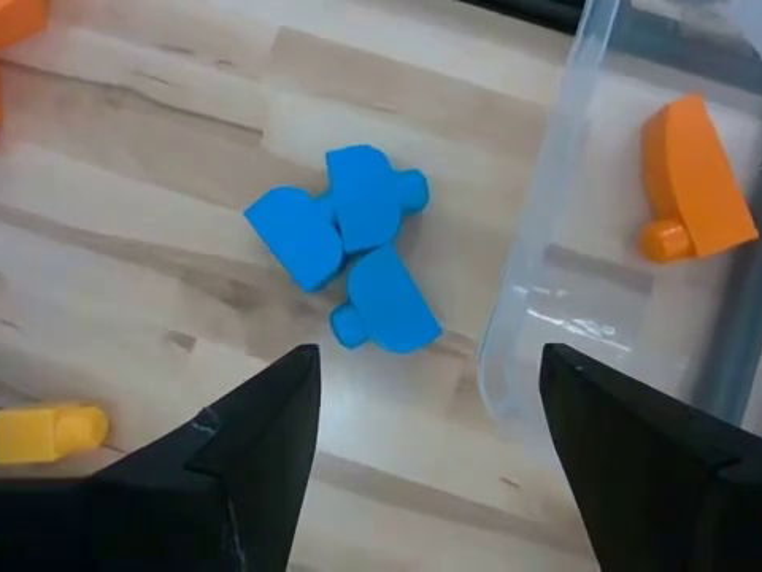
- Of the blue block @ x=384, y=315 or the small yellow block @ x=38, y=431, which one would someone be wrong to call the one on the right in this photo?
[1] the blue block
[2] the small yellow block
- 2
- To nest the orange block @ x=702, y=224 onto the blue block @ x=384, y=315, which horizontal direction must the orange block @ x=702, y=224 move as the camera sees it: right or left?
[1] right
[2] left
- 2
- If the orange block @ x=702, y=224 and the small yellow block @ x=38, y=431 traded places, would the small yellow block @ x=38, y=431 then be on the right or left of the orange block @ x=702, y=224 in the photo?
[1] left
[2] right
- 2
